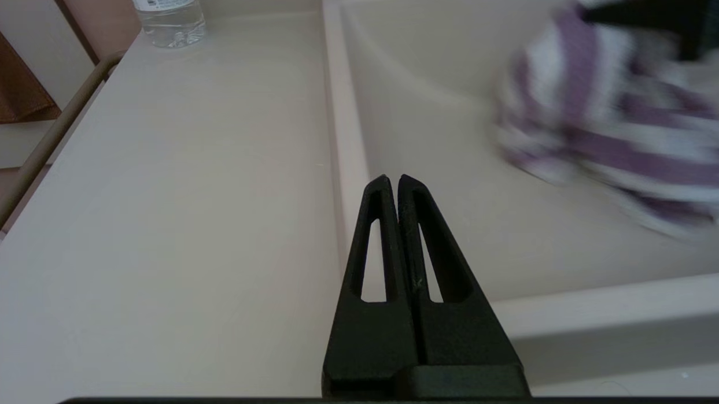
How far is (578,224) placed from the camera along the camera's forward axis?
306mm

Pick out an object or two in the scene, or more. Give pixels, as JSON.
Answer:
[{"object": "towel", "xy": [598, 125]}]

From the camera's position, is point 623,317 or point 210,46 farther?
point 210,46

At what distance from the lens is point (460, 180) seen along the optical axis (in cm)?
33.4

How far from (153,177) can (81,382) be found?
0.512 feet

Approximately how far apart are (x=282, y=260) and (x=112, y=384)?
11.2 cm

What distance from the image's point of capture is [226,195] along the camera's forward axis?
28.2 cm

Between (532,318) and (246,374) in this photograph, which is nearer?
(532,318)

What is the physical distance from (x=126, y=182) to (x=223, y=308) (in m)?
0.15

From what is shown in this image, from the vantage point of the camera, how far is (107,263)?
0.25 meters

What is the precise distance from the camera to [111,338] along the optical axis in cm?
21.3

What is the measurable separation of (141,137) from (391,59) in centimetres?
25.3

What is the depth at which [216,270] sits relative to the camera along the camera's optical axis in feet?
0.79

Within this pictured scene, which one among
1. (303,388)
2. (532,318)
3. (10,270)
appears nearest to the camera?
(532,318)

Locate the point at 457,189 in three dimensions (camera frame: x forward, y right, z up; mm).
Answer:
(326, 86, 11)

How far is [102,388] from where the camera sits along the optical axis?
194 millimetres

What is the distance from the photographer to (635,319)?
0.436 ft

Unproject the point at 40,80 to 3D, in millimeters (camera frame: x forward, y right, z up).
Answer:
(538, -464, 178)
